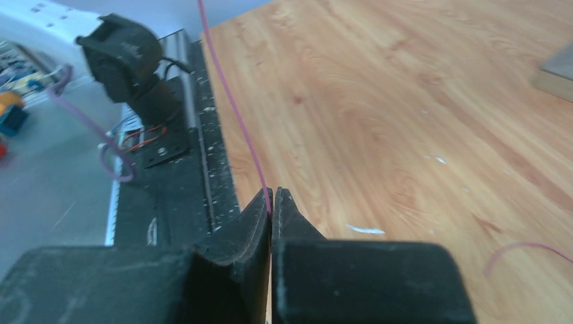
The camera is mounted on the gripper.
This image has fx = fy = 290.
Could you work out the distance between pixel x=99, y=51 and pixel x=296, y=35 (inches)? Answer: About 12.2 in.
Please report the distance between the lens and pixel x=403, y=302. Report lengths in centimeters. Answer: About 2.9 cm.
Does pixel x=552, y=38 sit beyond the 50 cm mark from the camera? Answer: Nope.
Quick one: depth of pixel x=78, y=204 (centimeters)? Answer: About 39.1 cm.
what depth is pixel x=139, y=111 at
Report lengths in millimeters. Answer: About 408 mm.
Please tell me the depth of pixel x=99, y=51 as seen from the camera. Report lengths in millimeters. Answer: About 328 mm.
